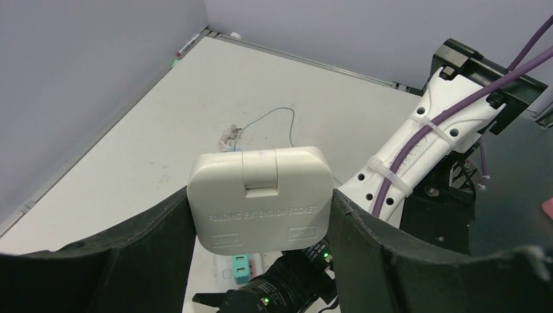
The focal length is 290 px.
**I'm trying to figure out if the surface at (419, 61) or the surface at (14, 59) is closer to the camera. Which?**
Between the surface at (14, 59) and the surface at (419, 61), the nearer to the camera turns out to be the surface at (14, 59).

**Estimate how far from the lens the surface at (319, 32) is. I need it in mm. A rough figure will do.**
Relative to the camera, the surface at (319, 32) sits at a depth of 858 mm.

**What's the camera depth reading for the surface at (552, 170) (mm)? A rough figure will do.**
The distance between the lens and the surface at (552, 170) is 661 mm.

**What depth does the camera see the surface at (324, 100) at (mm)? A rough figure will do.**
The surface at (324, 100) appears at a camera distance of 780 mm.

